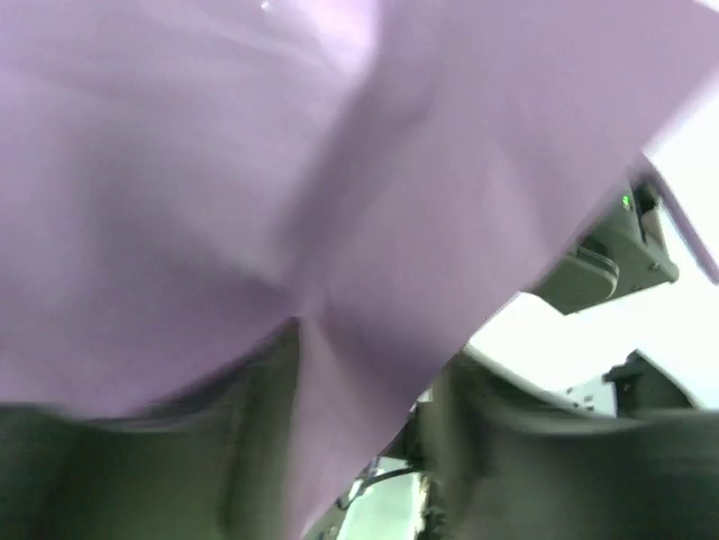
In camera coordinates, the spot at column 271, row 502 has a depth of 81 millimetres.
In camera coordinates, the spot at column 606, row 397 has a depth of 394 millimetres.
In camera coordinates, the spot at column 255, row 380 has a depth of 92 millimetres.
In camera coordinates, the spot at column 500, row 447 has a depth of 51 millimetres.
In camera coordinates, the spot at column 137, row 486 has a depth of 41 millimetres.
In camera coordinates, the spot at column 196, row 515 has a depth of 54 millimetres.
